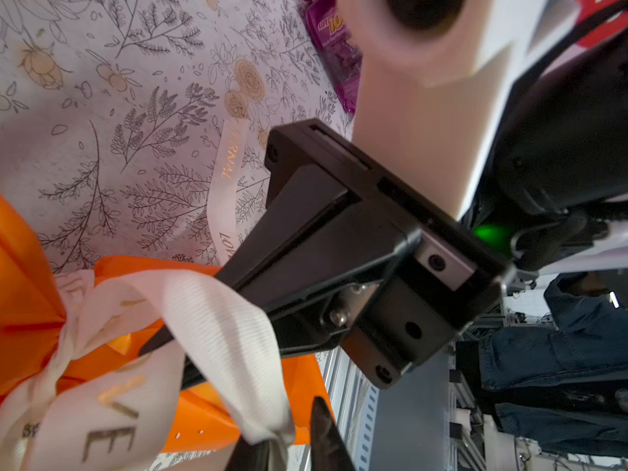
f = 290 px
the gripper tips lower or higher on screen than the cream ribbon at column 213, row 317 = lower
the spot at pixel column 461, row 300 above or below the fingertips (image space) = above
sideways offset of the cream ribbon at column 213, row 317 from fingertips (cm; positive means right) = -1.9
